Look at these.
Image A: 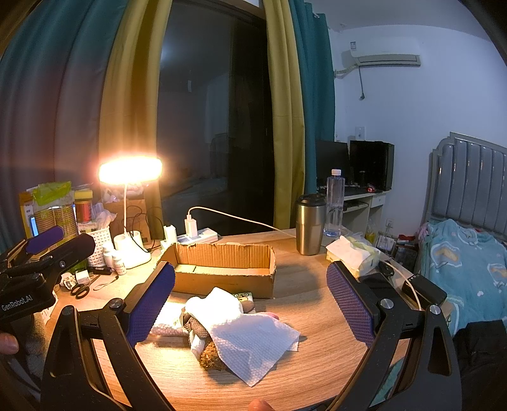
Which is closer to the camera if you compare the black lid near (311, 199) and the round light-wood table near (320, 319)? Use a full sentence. Of the black lid near (311, 199) and the round light-wood table near (320, 319), the one in front from the camera's view is the round light-wood table.
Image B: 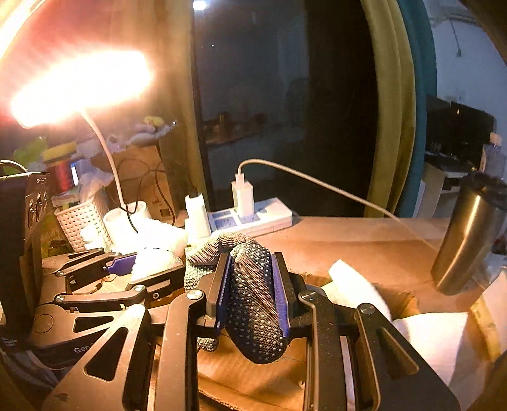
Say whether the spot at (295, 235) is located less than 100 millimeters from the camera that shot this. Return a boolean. false
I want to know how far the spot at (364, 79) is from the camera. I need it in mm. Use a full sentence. The z-distance from the camera to the spot at (364, 79) is 530 millimeters.
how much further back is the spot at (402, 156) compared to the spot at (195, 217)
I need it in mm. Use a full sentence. The front-to-back separation from the spot at (195, 217) back to the spot at (402, 156) is 323 millimeters.
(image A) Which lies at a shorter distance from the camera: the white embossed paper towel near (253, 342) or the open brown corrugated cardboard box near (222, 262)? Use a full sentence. Depth-wise, of the white embossed paper towel near (253, 342) and the open brown corrugated cardboard box near (222, 262), the nearer is the white embossed paper towel.
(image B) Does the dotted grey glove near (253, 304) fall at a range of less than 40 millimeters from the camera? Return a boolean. false
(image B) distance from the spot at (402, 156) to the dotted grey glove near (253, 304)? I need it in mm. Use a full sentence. The distance from the spot at (402, 156) to the dotted grey glove near (253, 304) is 845 millimeters.
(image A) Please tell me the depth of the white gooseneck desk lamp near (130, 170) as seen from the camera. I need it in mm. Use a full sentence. Seen from the camera, the white gooseneck desk lamp near (130, 170) lies at a depth of 370 millimeters.
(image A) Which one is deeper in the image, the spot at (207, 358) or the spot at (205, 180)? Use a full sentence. Of the spot at (205, 180) and the spot at (207, 358), the camera is farther from the spot at (205, 180).
